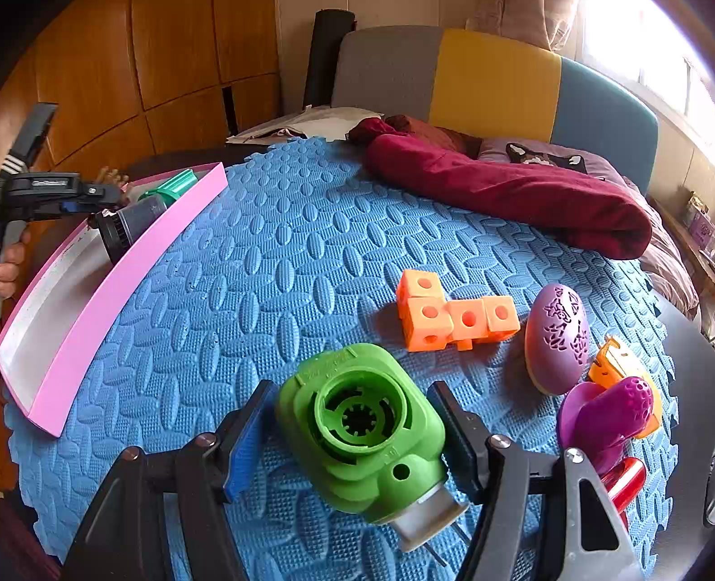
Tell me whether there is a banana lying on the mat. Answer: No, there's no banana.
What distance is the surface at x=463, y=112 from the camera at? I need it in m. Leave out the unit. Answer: 0.670
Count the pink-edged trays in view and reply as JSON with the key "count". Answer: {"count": 1}
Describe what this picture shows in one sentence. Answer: A dark two-fingered gripper is at a green plastic part on a textured blue mat, with a few colourful plastic objects to the right, a pink-edged white tray to the left and a rolled dark red cloth behind.
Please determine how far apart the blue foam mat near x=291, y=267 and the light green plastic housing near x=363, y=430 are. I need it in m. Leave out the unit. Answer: 0.125
